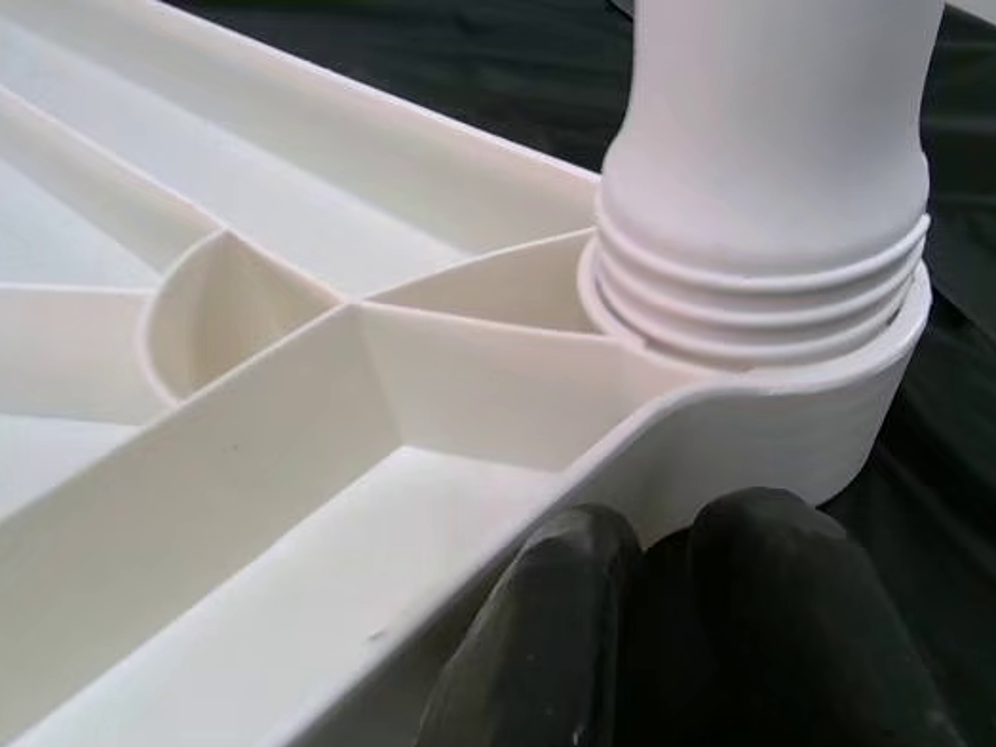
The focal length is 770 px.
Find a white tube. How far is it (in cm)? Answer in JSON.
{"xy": [765, 191], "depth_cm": 9.4}
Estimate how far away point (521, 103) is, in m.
0.231
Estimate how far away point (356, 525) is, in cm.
14.0
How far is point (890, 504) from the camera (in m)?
0.134
